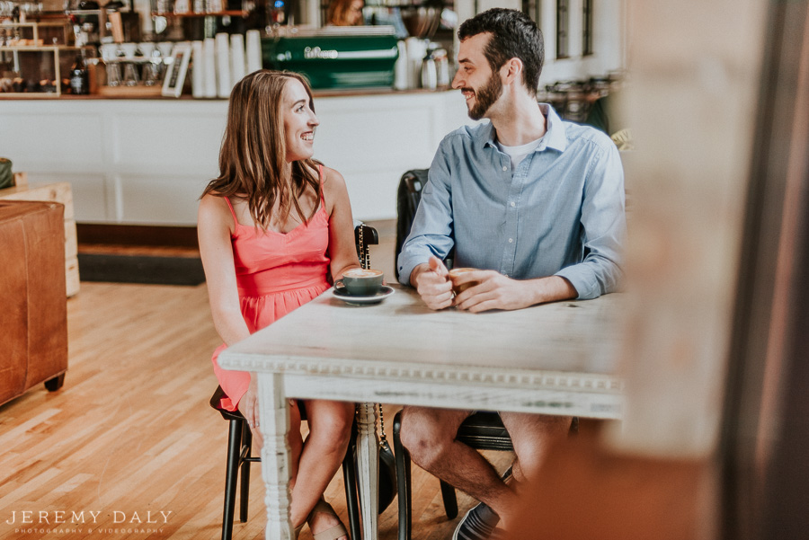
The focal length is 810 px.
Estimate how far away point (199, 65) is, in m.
5.484
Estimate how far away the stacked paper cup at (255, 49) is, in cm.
559.4
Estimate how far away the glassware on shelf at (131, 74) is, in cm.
589.5
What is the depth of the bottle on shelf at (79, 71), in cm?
587.5
